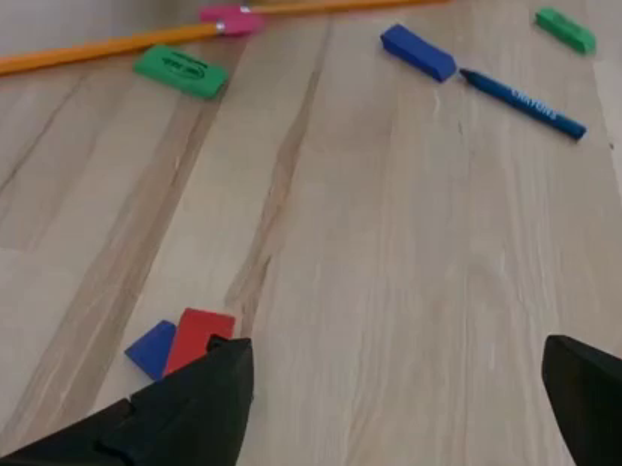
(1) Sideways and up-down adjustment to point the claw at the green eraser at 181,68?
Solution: left: 0.102 metres, then up: 0.067 metres
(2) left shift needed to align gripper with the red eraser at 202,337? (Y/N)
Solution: Y
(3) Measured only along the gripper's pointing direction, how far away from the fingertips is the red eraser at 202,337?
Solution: 0.064 metres
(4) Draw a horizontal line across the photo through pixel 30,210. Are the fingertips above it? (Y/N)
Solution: N
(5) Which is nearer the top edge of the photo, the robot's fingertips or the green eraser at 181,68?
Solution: the green eraser at 181,68
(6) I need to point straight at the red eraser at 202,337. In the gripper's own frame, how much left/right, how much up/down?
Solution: left: 0.066 metres, then down: 0.030 metres
